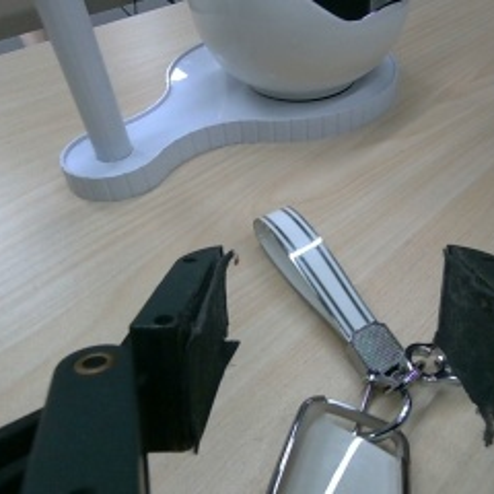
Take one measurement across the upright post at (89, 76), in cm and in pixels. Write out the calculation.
True size: about 1.9 cm
Endpoints: (68, 83), (105, 71)
Size in pixels = sqrt((105 - 68)^2 + (83 - 71)^2) = 39 px
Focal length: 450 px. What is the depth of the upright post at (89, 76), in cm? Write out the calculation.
Depth = focal length * true size / size in pixels = 450 * 1.9 / 39 = 21.9 cm
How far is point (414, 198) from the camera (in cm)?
23.9
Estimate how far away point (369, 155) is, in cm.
26.9
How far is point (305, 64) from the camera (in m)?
0.254
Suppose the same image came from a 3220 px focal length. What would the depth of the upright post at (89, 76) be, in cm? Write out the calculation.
Depth = focal length * true size / size in pixels = 3220 * 1.9 / 39 = 156.9 cm
